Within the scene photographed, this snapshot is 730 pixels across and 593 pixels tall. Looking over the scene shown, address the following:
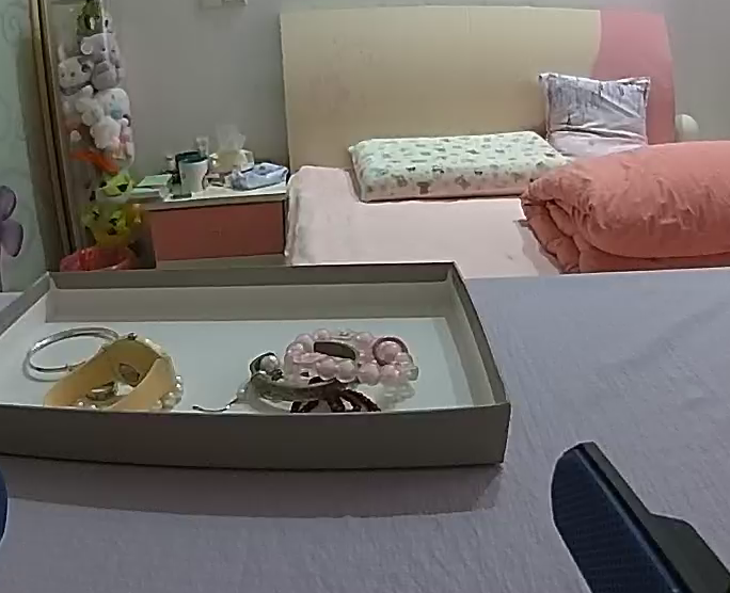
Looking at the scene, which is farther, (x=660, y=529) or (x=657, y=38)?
(x=657, y=38)

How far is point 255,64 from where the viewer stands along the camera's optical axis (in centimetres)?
217.6

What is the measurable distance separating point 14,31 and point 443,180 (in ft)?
4.873

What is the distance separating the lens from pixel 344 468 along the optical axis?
31.3cm

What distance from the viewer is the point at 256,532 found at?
10.65 inches

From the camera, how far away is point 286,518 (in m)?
0.280

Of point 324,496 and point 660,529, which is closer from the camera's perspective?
point 660,529

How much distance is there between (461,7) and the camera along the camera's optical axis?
6.919ft

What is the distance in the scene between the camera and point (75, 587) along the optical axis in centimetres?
23.2

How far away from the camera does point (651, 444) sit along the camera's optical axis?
0.318 metres

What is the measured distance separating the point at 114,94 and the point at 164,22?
327 millimetres

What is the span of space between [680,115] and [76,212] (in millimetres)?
2324

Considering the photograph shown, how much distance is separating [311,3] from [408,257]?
1.158m

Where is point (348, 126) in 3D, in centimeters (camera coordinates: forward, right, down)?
(221.0, -5.0, -58.1)

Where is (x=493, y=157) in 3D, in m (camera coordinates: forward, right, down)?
(1.967, 0.399, -0.420)

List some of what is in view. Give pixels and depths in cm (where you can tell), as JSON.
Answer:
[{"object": "tray", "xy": [208, 432], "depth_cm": 30.2}, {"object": "pink bead bracelet", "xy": [352, 357]}, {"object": "tan band", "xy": [106, 372]}]

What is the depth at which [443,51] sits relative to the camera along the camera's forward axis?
7.053ft

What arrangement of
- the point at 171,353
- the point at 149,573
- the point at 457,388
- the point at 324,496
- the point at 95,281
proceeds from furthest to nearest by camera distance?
the point at 95,281 > the point at 171,353 > the point at 457,388 > the point at 324,496 > the point at 149,573
